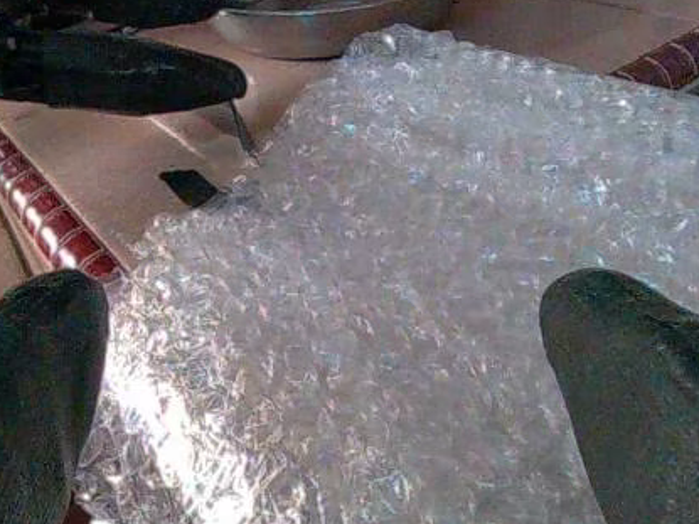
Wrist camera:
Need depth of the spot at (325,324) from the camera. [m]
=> Approximately 0.158 m.
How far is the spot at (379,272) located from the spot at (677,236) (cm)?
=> About 6.6 cm.
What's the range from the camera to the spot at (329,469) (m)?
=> Somewhere near 0.129 m.
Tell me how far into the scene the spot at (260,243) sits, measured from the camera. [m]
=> It's 0.186 m away.
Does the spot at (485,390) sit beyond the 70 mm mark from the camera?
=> yes
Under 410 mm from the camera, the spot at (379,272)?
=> yes
